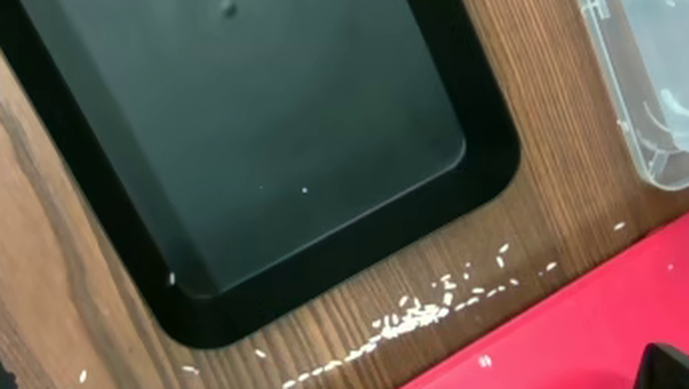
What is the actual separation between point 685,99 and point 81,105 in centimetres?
31.3

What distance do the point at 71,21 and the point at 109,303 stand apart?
0.137 m

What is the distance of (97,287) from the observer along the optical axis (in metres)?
0.316

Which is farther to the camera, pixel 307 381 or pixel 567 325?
pixel 567 325

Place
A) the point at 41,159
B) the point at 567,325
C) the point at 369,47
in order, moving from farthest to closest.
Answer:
the point at 567,325 → the point at 369,47 → the point at 41,159

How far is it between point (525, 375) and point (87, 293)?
245mm

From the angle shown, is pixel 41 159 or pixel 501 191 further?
pixel 501 191

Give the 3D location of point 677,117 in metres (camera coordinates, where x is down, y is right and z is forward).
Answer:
(-0.043, 0.186, 0.365)

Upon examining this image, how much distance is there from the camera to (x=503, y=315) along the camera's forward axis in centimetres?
37.4

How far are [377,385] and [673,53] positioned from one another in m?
0.238

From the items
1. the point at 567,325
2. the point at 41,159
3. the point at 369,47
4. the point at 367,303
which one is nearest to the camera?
the point at 41,159

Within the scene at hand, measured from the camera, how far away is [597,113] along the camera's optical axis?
1.197 feet

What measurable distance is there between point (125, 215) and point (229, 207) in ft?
0.164

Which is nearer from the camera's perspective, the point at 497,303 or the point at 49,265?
the point at 49,265

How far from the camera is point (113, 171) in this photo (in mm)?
305

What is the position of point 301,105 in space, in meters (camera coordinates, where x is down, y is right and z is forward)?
(-0.044, -0.022, 0.322)

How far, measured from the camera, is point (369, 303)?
1.158ft

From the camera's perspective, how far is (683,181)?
376mm

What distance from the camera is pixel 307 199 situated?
33.2 centimetres

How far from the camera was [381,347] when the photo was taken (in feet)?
1.179

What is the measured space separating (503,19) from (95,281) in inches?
9.73

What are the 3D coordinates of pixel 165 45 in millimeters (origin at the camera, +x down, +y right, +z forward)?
(-70, -85, 300)

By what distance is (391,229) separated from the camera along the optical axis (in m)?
0.344
